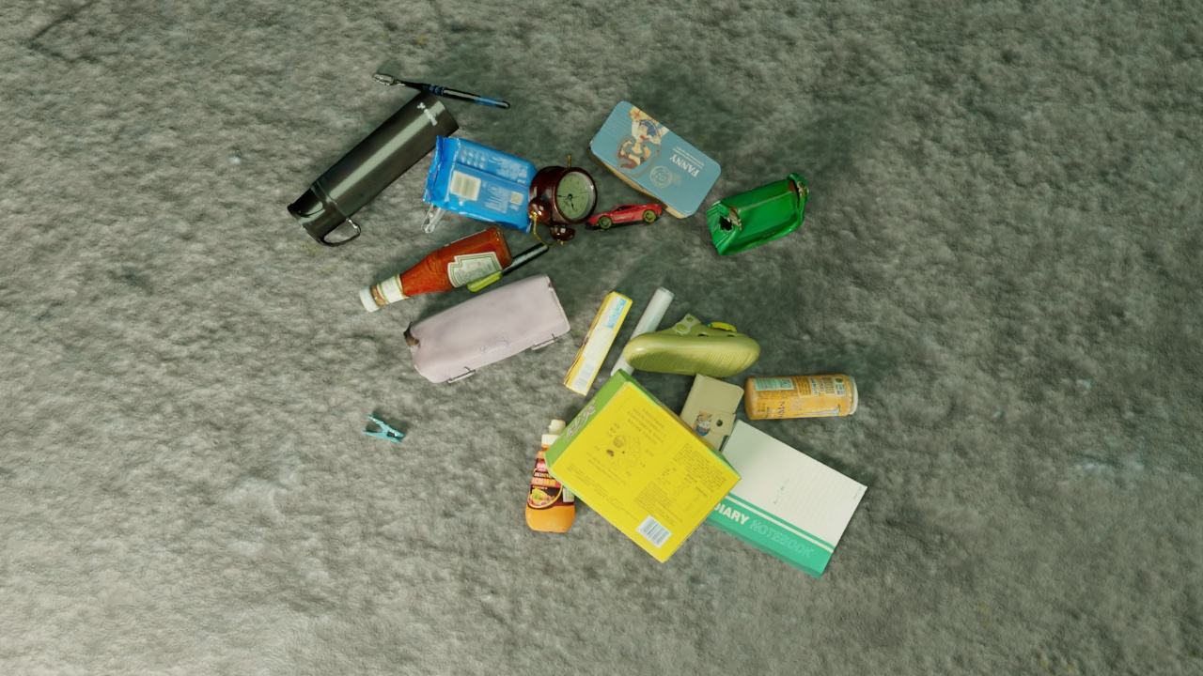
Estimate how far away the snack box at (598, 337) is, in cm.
115.1
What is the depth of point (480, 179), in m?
1.12
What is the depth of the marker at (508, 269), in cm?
117.8
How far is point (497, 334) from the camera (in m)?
1.06
